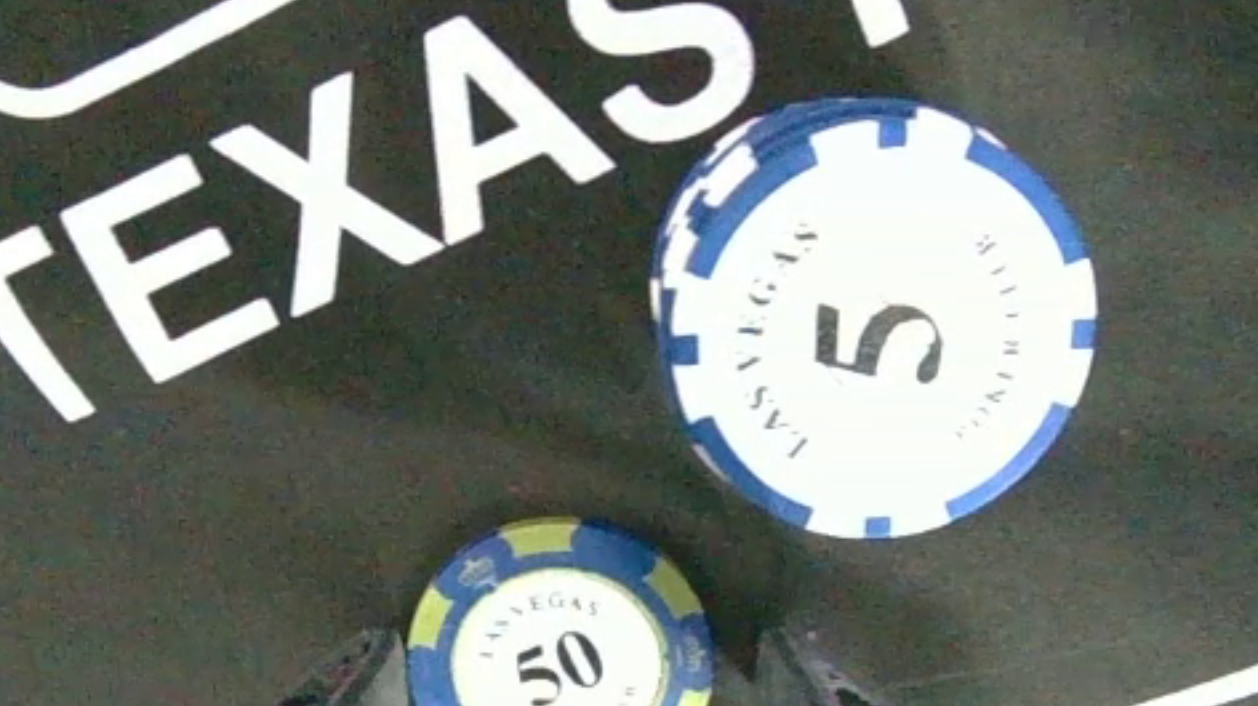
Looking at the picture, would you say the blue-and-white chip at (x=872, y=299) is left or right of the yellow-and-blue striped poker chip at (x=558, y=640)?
right
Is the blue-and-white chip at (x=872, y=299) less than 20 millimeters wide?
no
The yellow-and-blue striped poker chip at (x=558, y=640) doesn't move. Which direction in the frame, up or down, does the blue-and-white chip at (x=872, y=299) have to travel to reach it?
down
